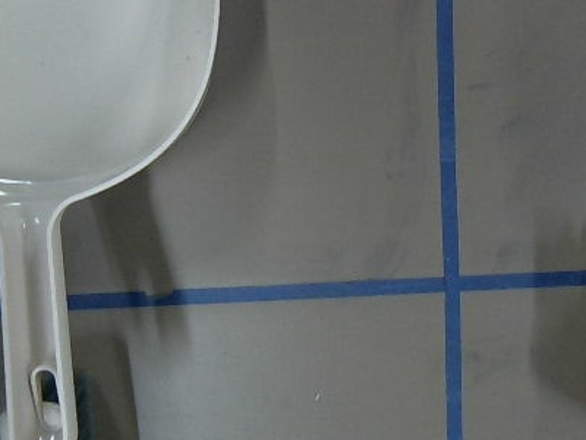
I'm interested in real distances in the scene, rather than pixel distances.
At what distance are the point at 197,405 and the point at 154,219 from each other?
0.12 metres

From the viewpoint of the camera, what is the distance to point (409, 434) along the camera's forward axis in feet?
1.40

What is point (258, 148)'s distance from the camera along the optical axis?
41.5 centimetres

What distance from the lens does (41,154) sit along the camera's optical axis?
1.366 ft

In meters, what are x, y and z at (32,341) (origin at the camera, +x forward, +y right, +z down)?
(0.348, -0.130, 0.061)

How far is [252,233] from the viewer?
0.42 meters

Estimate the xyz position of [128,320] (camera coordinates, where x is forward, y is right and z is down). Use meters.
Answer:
(0.426, -0.101, 0.062)

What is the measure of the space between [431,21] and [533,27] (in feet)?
0.20

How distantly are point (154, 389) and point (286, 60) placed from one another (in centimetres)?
21.8

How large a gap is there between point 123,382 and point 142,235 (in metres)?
0.09

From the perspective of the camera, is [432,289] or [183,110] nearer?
[183,110]

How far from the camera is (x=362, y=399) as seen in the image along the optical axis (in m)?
0.42

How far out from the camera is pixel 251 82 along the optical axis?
1.353 ft

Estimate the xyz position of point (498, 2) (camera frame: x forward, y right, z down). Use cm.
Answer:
(40.4, 12.3, -13.0)

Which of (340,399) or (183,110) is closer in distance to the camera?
(183,110)

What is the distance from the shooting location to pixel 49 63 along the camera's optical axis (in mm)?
413

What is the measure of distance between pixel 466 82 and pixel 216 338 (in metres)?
0.22

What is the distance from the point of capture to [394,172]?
414 mm

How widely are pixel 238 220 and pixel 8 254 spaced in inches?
5.15

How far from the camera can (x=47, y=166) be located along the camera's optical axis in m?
0.42
